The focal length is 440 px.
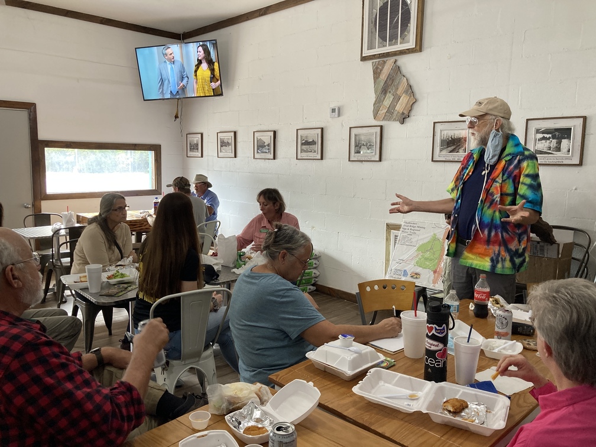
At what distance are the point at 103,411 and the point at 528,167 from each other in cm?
243

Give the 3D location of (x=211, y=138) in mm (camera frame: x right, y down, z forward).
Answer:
(-1373, -1364, 7062)

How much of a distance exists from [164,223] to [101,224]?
49.7 inches

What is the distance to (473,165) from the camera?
277 cm

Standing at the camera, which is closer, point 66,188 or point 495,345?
point 495,345

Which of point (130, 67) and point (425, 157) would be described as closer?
point (425, 157)

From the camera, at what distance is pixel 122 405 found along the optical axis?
123 centimetres

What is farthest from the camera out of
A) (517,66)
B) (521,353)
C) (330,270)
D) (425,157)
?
(330,270)

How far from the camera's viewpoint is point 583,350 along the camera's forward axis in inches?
41.1

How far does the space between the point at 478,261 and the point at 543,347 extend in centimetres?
156

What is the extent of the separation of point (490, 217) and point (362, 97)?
8.70 feet

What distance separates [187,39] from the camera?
24.3 ft

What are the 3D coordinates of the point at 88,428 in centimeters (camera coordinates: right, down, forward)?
(-54, 53, 114)

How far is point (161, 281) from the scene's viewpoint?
2.54 metres

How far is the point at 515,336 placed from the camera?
6.59 feet

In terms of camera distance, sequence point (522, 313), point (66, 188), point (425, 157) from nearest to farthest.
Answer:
point (522, 313) → point (425, 157) → point (66, 188)

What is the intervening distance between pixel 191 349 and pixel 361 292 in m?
1.05

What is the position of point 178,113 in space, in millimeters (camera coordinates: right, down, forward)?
(-2024, -1854, 7477)

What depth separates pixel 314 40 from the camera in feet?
17.6

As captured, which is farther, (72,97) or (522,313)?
(72,97)

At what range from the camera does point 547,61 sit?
3.53m

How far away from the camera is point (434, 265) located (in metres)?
4.18

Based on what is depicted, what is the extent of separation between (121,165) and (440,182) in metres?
5.07
